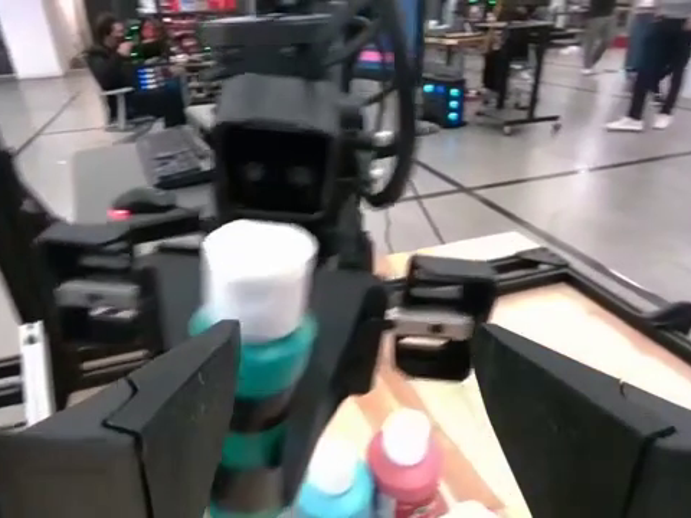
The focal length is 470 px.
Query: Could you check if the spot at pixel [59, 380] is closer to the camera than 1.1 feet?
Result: No.
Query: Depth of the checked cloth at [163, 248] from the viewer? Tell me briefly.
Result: I can't see the checked cloth here.
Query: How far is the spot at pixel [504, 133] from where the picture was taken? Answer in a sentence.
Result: In this image, the depth of the spot at pixel [504, 133] is roughly 15.9 feet.
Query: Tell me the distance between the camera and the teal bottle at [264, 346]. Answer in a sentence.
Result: The distance between the lens and the teal bottle at [264, 346] is 0.4 feet.
